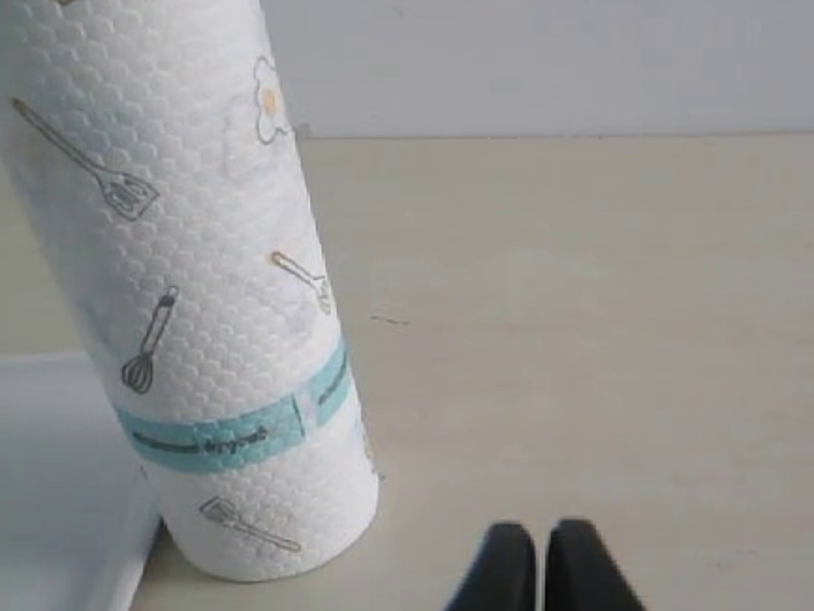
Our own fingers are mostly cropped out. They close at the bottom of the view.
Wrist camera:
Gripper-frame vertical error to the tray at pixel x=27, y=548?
It's 5.1 inches down.

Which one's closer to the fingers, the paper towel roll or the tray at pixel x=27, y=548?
The paper towel roll, it's closer.

